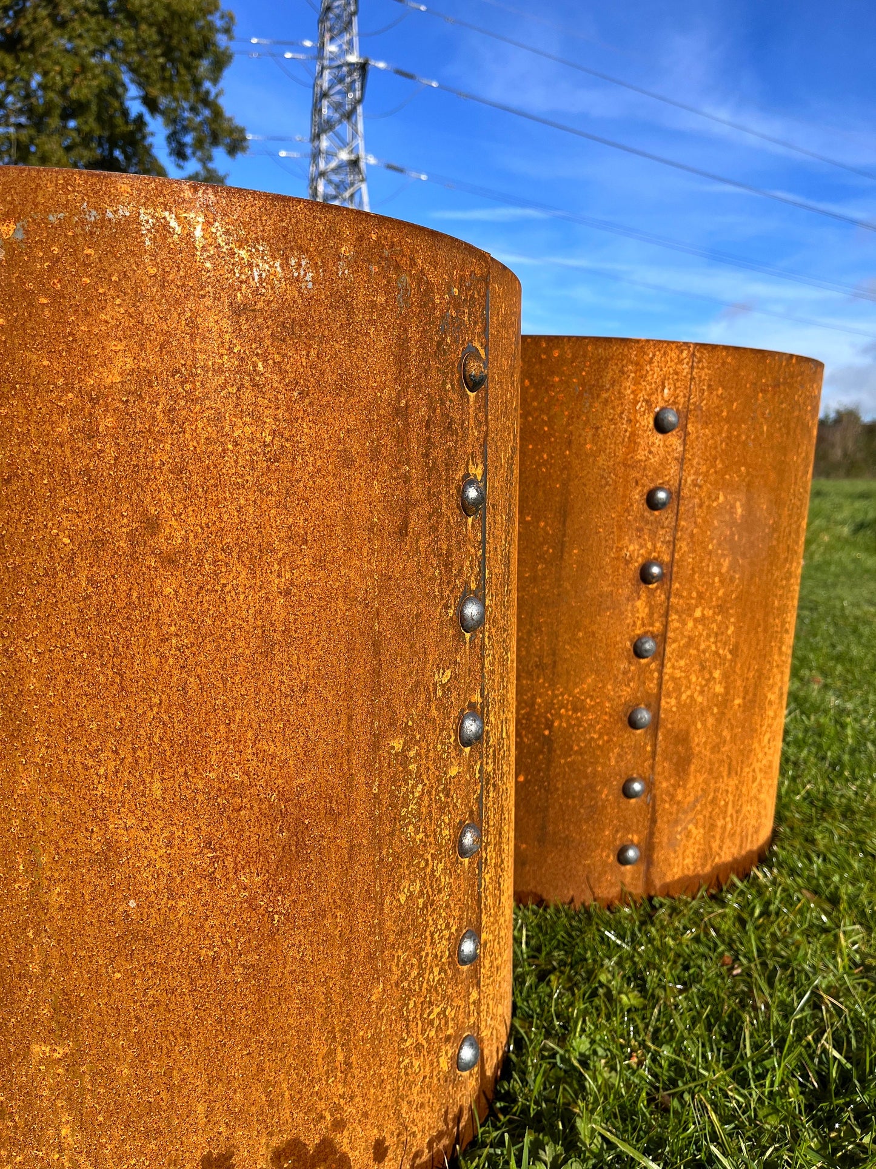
Q: How far off is the rusty corten steel planter at [701, 617] from whoever took this picture, in centimeters? Just the number.
A: 101.2
Q: How long would the rusty corten steel planter at [701, 617] be if I held it up to a ruler, in centimeters? Just the number.
A: 45.0
